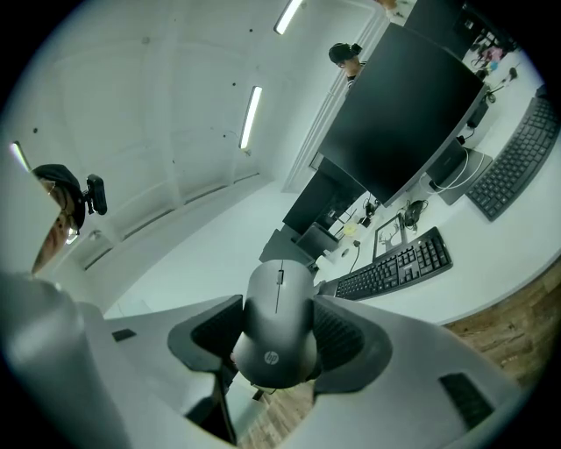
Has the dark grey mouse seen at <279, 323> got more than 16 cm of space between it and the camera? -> No
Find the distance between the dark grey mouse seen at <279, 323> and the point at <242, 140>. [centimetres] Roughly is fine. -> ~290 cm
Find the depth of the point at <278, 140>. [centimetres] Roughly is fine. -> ~326 cm
